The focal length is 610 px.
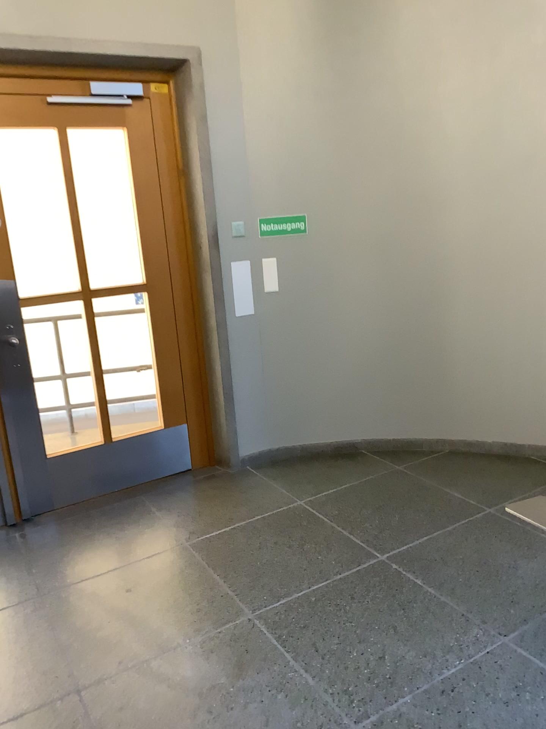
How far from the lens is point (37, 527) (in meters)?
3.28

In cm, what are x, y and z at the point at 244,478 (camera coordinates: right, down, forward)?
(-17, 75, 375)

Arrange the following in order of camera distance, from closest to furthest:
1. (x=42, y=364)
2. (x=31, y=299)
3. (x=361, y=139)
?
(x=31, y=299)
(x=361, y=139)
(x=42, y=364)

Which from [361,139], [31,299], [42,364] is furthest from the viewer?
[42,364]

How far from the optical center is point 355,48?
137 inches

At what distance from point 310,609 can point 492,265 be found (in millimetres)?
2253

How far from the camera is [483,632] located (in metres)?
2.25

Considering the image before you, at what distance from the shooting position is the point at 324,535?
299 centimetres

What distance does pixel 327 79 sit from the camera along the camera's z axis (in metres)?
3.52

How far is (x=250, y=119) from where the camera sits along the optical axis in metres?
3.54

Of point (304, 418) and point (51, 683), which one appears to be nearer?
point (51, 683)

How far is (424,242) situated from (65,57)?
2.21 m

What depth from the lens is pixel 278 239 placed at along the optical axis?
3711 mm

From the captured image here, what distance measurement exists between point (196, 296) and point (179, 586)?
1702mm

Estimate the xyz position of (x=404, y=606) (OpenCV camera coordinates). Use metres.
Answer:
(0.53, 1.00, 2.42)

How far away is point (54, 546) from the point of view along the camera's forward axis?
3064 mm

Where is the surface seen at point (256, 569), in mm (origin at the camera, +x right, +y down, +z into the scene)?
(-71, 961, 2734)

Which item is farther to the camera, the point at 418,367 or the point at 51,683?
the point at 418,367

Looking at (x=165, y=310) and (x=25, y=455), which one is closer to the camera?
(x=25, y=455)

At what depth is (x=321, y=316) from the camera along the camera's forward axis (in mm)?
3830

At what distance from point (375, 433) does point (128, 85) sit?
256 centimetres

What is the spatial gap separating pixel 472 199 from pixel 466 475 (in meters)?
1.61

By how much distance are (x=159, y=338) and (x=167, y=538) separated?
120 cm
